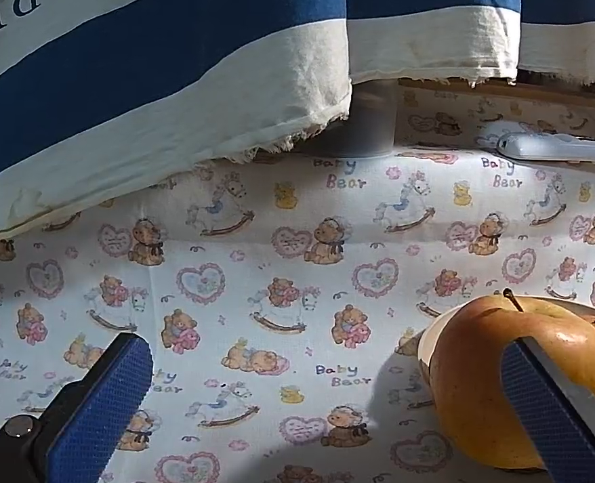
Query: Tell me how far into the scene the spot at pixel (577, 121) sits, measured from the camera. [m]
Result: 0.406
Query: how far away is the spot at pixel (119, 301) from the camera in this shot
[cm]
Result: 29.9
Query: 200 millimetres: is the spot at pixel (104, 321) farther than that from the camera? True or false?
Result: True
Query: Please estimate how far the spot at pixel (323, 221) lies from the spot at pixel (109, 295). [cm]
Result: 17.4
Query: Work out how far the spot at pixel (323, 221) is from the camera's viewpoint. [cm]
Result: 29.2
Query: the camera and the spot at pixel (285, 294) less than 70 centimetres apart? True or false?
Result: True
